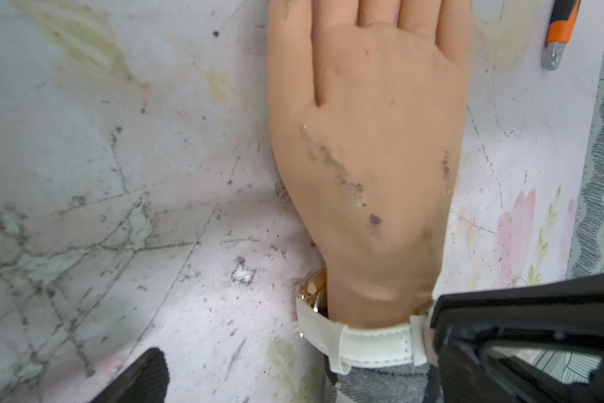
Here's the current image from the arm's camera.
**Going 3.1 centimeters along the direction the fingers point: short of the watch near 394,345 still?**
No.

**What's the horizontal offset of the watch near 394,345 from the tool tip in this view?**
Right by 3.6 centimeters.

